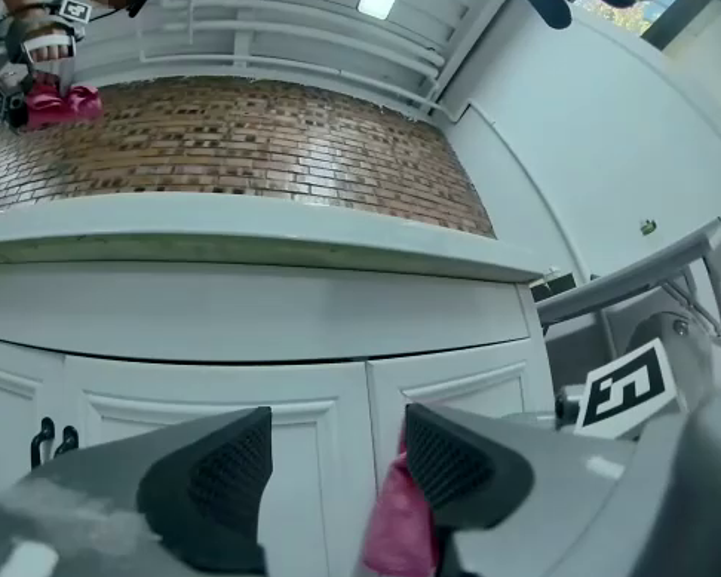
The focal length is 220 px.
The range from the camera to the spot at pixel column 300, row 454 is 6.2 inches.
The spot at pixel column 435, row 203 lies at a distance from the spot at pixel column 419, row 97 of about 45.2 inches.
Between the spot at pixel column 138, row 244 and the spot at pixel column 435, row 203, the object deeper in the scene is the spot at pixel column 435, row 203.
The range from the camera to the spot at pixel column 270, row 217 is 7.1 inches.
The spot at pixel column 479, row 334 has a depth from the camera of 10.9 inches.
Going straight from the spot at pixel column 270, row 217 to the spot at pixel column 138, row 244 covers 4.8 inches.
